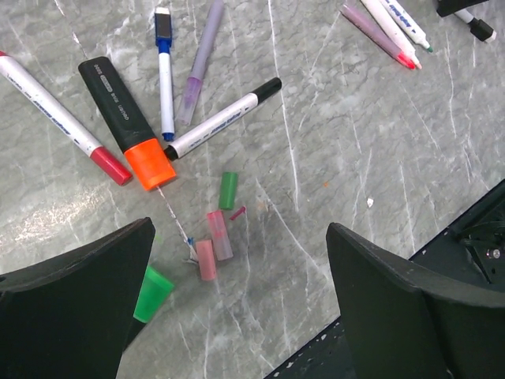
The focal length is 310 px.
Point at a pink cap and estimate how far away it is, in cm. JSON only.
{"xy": [203, 246], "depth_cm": 24.0}
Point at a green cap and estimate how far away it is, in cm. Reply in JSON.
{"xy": [230, 178], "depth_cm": 25.3}
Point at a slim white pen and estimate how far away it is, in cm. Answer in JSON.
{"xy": [379, 13], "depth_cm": 33.1}
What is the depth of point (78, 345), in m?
0.09
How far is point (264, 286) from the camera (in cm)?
26.3
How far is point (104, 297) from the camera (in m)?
0.10
